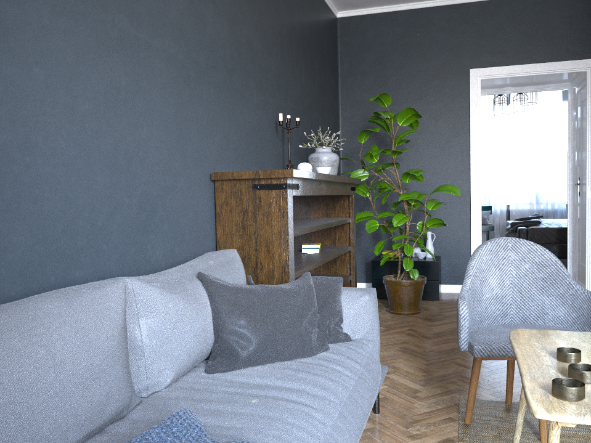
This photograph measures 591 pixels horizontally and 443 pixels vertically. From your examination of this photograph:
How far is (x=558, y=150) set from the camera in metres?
9.41

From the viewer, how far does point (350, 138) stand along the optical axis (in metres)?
5.92

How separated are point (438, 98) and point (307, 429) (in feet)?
15.6

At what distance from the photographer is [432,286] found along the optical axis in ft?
17.1

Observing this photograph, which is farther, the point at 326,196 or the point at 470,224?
the point at 470,224

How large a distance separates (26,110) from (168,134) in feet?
2.78

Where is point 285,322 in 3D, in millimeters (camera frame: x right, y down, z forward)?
(-36, 374, 2020)

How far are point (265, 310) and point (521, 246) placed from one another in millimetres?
1349

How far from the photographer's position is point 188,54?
106 inches

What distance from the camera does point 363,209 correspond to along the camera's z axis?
5914mm

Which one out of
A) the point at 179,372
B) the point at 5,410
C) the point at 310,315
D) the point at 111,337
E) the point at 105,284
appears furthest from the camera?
the point at 310,315

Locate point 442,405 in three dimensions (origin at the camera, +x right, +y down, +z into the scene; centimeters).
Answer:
(72, 90, 264)

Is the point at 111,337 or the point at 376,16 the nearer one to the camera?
the point at 111,337

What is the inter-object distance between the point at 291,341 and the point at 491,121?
347 inches

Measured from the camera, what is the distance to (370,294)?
2463 millimetres

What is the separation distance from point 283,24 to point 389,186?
163 cm

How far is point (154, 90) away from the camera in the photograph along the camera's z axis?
239 centimetres

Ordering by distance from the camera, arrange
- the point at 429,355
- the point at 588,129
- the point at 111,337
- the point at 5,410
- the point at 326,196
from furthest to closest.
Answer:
the point at 588,129 > the point at 326,196 > the point at 429,355 > the point at 111,337 > the point at 5,410

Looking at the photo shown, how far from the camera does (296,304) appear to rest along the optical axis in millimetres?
2078

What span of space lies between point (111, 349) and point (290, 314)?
29.7 inches

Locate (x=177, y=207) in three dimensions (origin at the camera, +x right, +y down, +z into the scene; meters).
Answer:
(-0.55, -0.07, 2.57)

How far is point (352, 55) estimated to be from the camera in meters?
5.87

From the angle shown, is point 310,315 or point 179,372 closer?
point 179,372
